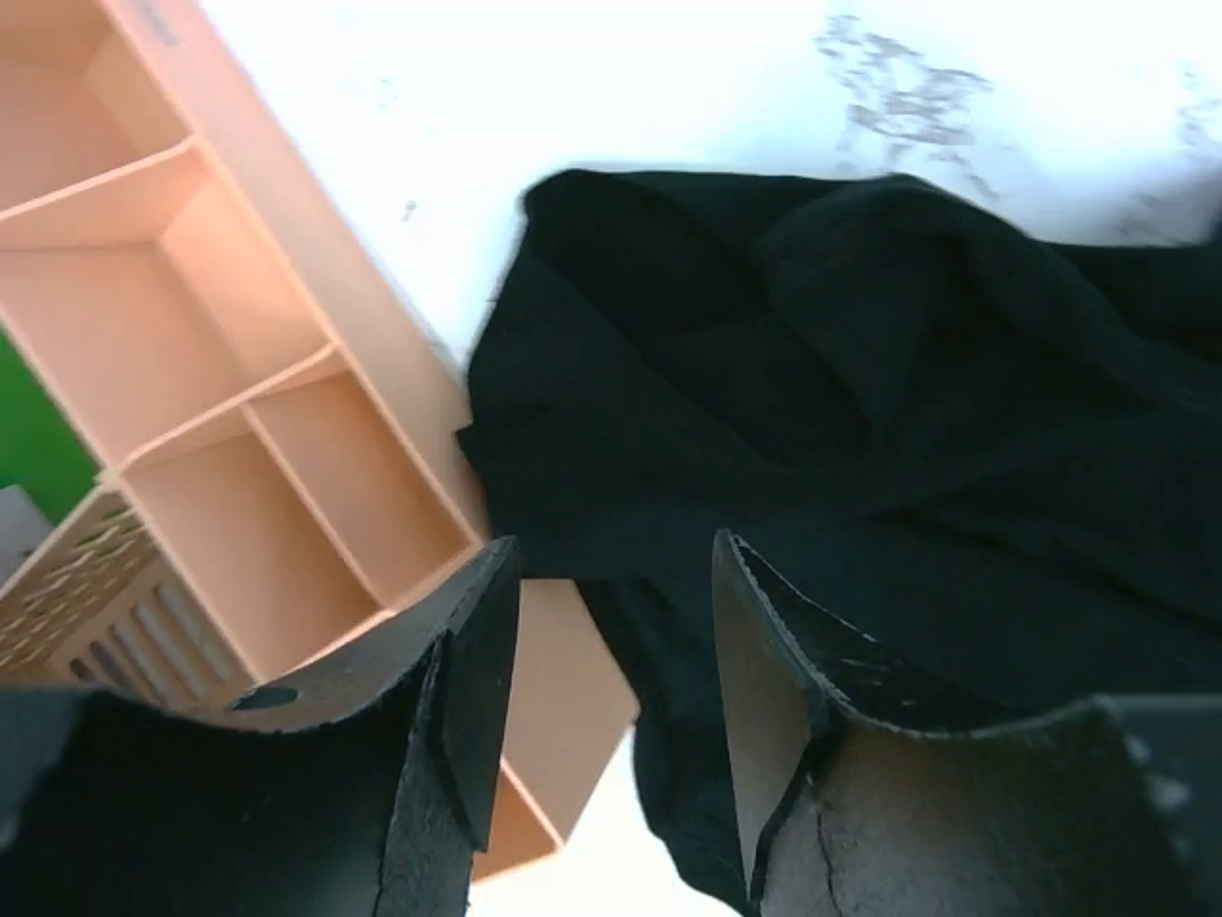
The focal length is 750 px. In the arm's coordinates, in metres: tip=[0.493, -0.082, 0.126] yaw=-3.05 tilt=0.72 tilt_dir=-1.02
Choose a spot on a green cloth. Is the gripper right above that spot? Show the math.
Green cloth: at (44, 457)
Spot straight below the gripper: (717, 459)
Gap right in the picture ≈ -0.239 m
Gap up in the picture ≈ -0.009 m
Picture right, in the arm's axes = (cos(yaw), sin(yaw)) = (cos(-3.05), sin(-3.05)) = (-0.996, -0.091)
Picture up, in the arm's axes = (-sin(yaw), cos(yaw)) = (0.091, -0.996)
Move = gap right * picture right + gap up * picture up = -0.239 * (-0.996, -0.091) + (-0.009) * (0.091, -0.996) = (0.237, 0.031) m
Target = tip + move = (0.493, -0.082) + (0.237, 0.031) = (0.730, -0.051) m
Length of the move = sqrt(0.237^2 + 0.031^2) = 0.239 m
Lined up (within 0.02 m)? 0.239 >= 0.02, so no
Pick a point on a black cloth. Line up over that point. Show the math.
Black cloth: at (951, 415)
Spot straight below the gripper: (717, 459)
Gap right in the picture ≈ 0.063 m
Gap up in the picture ≈ 0.015 m
Picture right, in the arm's axes = (cos(yaw), sin(yaw)) = (cos(-3.05), sin(-3.05)) = (-0.996, -0.091)
Picture up, in the arm's axes = (-sin(yaw), cos(yaw)) = (0.091, -0.996)
Move = gap right * picture right + gap up * picture up = 0.063 * (-0.996, -0.091) + 0.015 * (0.091, -0.996) = (-0.061, -0.021) m
Target = tip + move = (0.493, -0.082) + (-0.061, -0.021) = (0.432, -0.103) m
Length of the move = sqrt((-0.061)^2 + (-0.021)^2) = 0.065 m
Lined up before moving (within 0.02 m)? 0.065 >= 0.02, so no
